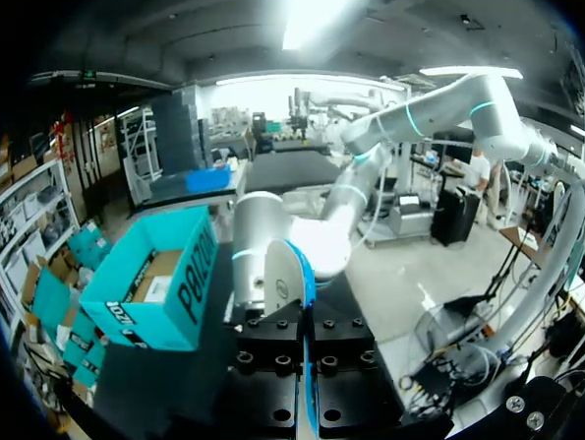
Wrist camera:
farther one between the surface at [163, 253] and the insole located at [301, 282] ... The surface at [163, 253].
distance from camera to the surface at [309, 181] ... 1356 millimeters.
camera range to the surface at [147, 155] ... 3272 millimeters.
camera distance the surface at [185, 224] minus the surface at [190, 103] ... -756 millimeters.
